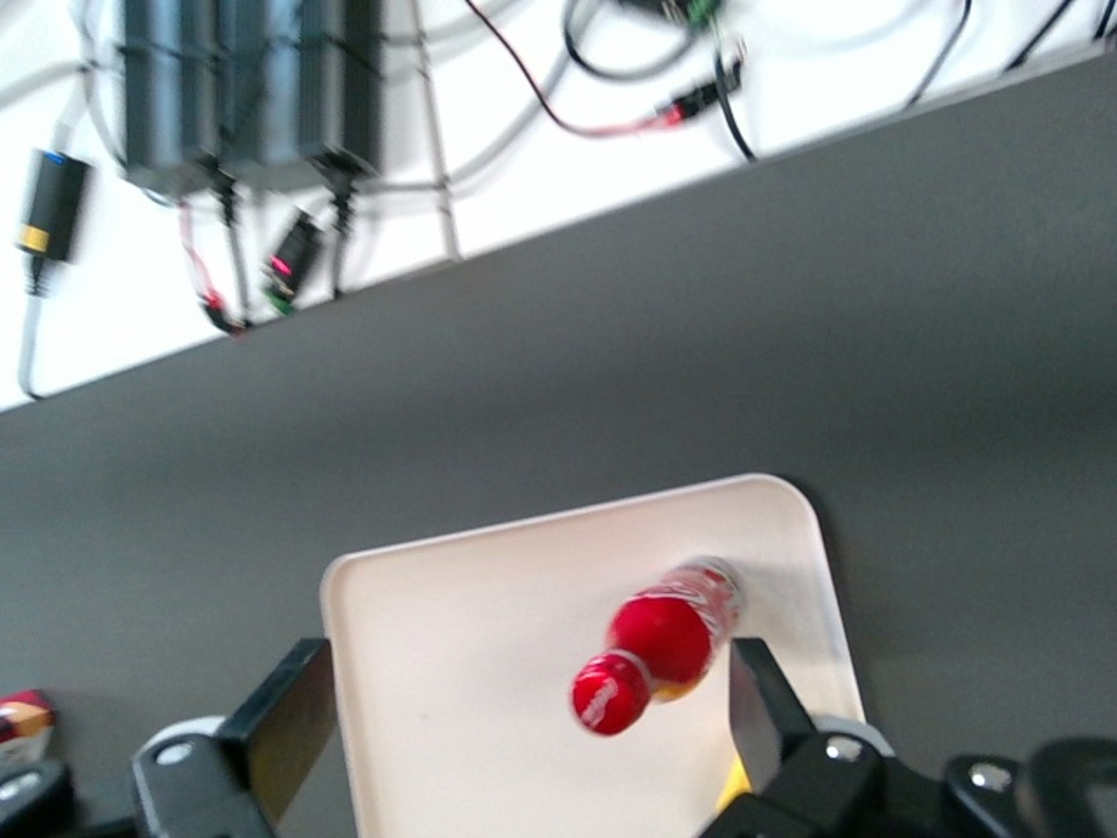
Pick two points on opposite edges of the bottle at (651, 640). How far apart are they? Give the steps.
Real size ≈ 4.7 cm
Edges: (614, 615), (702, 675)
Apparent size = √((702 - 614)² + (675 - 615)²) = 107 px
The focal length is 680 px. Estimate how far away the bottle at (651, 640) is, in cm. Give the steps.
Depth = focal length × real size / apparent size = 680 × 4.7 / 107 = 29.9 cm
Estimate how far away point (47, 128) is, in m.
0.698
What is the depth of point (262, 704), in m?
0.112
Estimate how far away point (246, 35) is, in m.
0.527
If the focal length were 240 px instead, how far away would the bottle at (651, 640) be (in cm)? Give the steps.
Depth = focal length × real size / apparent size = 240 × 4.7 / 107 = 10.5 cm
